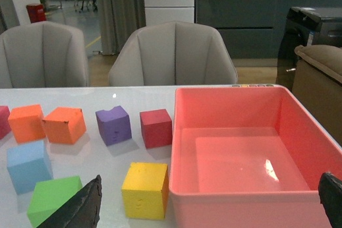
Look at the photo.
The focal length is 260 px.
<question>Work out how far left or right the pink bin at (264,215) is from the claw. Round it.</question>
<answer>right 4 inches</answer>
<question>I'd like to know the vertical offset, gripper frame, from my fingers' line to the pink bin at (264,215). Round it.</question>
<answer>down 8 inches</answer>
<question>how far is the pink bin at (264,215) in front of gripper along the direction its pointing
Round it.</question>
<answer>approximately 6 inches</answer>
